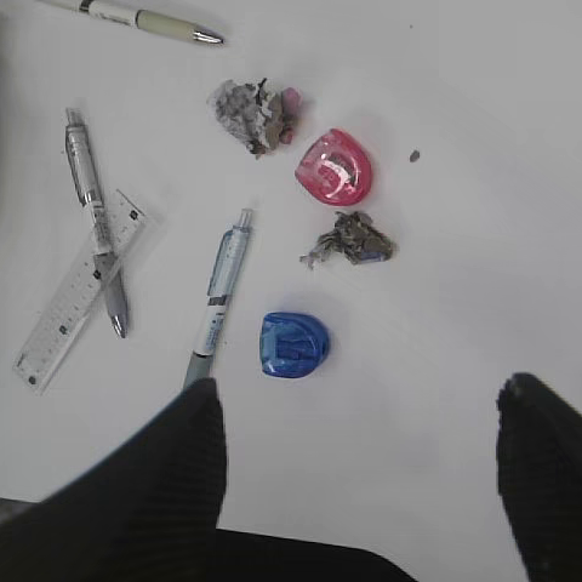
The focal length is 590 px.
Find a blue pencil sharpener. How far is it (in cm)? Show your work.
Location: (295, 340)
Edge pixels: (260, 345), (329, 345)
Size in the image = 329 - 260 = 69 px
True size ≈ 4.1 cm
Distance from the camera = focal length × true size / size in the image = 590 × 4.1 / 69 = 35.1 cm
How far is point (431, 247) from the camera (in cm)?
33.9
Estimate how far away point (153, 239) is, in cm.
38.2
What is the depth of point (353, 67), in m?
0.339
